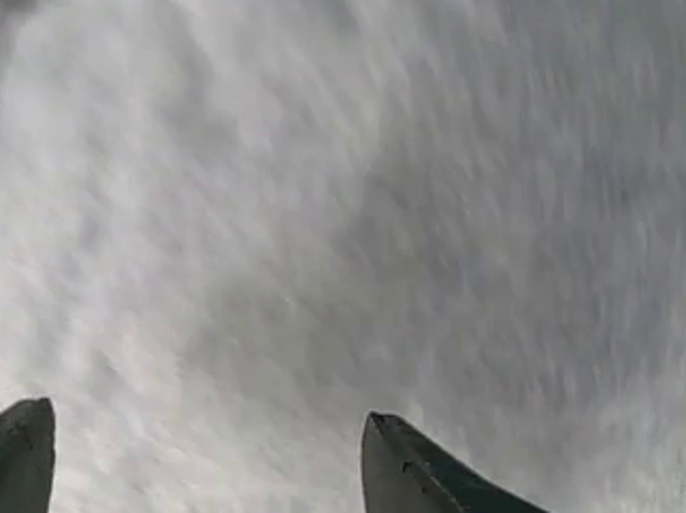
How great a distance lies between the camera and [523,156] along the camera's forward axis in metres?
0.17

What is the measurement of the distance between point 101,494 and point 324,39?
0.431 ft

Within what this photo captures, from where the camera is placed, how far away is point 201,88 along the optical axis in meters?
0.19

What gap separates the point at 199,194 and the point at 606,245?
8.6 cm

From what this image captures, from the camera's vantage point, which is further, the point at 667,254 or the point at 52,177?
the point at 52,177

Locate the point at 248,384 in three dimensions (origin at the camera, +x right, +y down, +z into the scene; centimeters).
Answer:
(-2.2, 3.0, 19.1)

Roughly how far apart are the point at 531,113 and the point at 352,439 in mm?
80

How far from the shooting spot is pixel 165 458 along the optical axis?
208 mm

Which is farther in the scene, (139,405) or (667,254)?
(139,405)

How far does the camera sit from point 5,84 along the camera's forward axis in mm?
238

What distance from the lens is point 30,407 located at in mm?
134

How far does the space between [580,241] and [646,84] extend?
0.03 m

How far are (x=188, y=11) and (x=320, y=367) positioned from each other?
0.294 feet

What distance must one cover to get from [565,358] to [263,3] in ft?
0.33

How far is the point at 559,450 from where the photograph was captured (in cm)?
18.8

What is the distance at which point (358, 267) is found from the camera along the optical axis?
0.17 metres

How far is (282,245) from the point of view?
180mm

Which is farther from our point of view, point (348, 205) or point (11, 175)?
point (11, 175)

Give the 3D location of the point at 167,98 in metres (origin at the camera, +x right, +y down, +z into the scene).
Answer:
(-0.041, -0.037, 0.195)

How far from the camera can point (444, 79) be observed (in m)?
0.17

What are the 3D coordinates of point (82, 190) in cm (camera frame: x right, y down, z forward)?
(-6.5, -1.7, 20.3)
